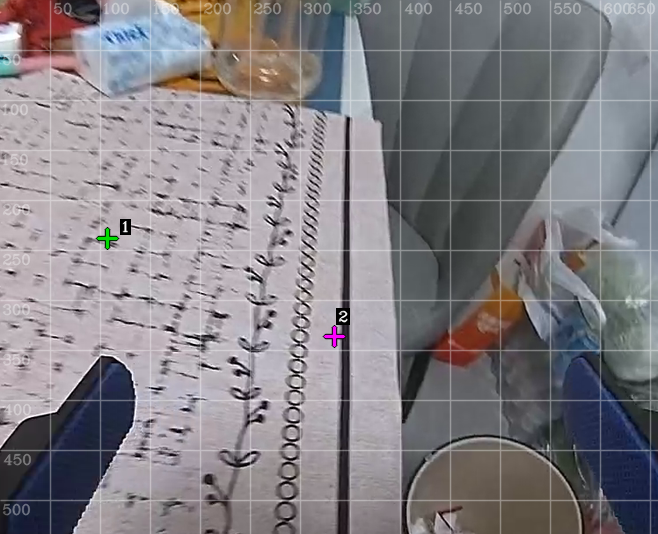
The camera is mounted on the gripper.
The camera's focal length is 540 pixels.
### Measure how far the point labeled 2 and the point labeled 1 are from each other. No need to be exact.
Approx. 7 in

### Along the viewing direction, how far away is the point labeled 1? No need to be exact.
Approx. 14 in

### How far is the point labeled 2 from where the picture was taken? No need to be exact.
Approx. 14 in

